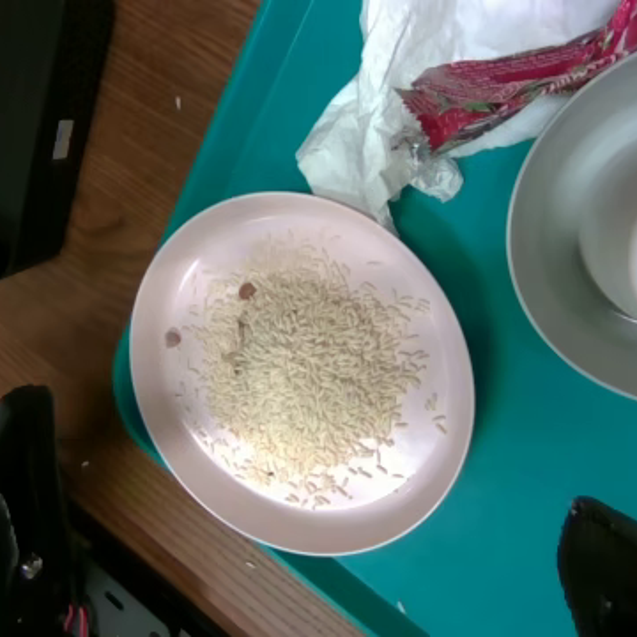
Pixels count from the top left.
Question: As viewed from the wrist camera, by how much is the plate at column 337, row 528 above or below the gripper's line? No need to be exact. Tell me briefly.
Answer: Roughly 155 mm down.

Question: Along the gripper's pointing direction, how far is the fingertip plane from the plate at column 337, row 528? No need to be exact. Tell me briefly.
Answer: Close to 156 mm.

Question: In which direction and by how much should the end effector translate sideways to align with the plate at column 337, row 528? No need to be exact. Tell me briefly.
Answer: About 27 mm right.

